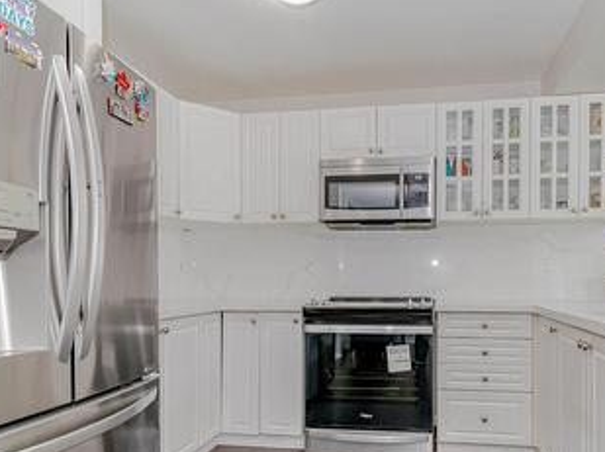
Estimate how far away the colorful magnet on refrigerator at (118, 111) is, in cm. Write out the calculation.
Edges: (109, 96), (133, 125)
True size ≈ 12.0 cm
Apparent size = √((133 - 109)² + (125 - 96)²) = 38 px
Focal length ≈ 470 px
Depth = focal length × true size / apparent size = 470 × 12.0 / 38 = 148.4 cm
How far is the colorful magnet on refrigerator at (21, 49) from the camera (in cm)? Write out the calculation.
Edges: (3, 39), (43, 59)
True size ≈ 10.8 cm
Apparent size = √((43 - 3)² + (59 - 39)²) = 45 px
Depth = focal length × true size / apparent size = 470 × 10.8 / 45 = 112.8 cm
